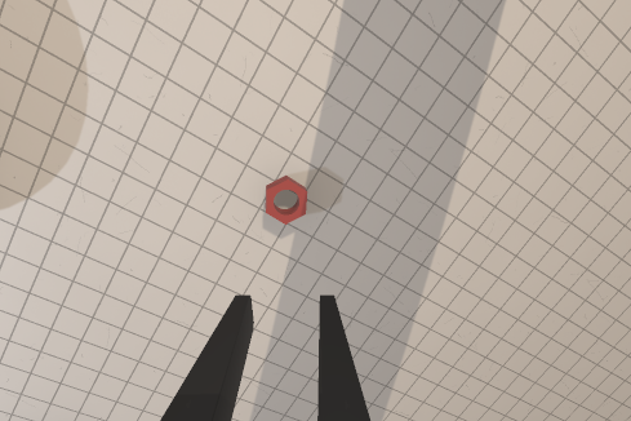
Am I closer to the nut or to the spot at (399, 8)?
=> the nut
